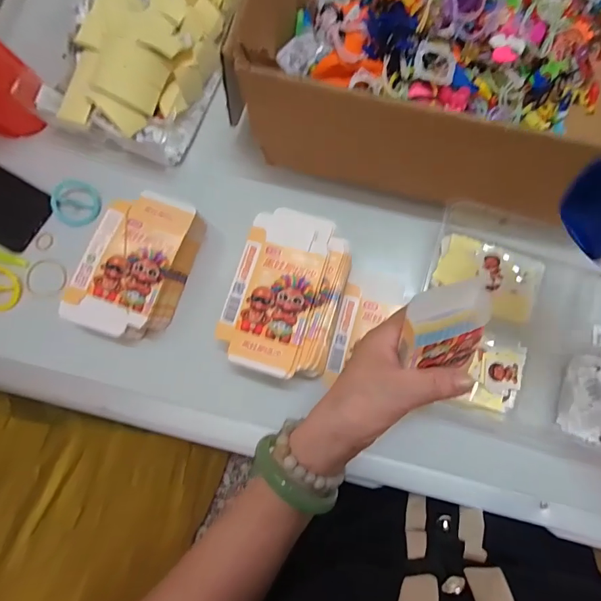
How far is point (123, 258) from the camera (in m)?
0.391
